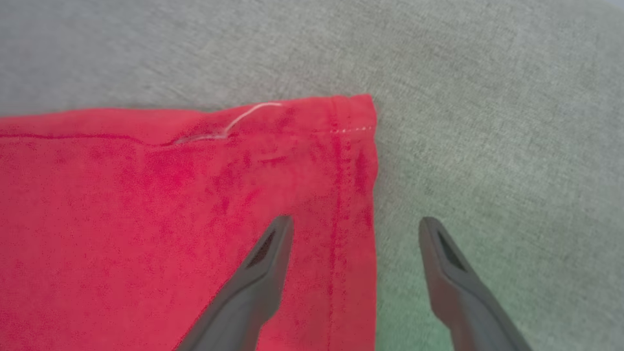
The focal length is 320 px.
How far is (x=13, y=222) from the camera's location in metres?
0.13

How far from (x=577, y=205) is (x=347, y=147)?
0.11 m

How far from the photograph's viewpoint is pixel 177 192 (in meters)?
0.13

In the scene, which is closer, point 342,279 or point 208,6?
point 342,279

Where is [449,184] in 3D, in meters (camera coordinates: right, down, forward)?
(0.059, 0.004, 0.132)

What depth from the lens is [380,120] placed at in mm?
137

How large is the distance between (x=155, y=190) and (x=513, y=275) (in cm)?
14.9

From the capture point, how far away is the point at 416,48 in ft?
0.47

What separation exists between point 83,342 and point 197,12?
0.464ft

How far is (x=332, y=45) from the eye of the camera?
14.5 centimetres

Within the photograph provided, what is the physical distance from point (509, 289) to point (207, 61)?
16.1 centimetres

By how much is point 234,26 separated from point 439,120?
0.10 m

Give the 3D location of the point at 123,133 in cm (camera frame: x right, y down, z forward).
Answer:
(-7.4, -1.6, 13.4)

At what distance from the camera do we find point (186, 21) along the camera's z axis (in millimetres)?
149

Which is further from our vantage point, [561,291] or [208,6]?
[208,6]

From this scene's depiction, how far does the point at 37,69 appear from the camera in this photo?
5.81 inches

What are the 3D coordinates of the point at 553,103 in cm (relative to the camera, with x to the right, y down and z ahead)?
(11.4, -3.4, 13.9)

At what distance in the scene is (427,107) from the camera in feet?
0.46

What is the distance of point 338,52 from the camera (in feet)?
0.47
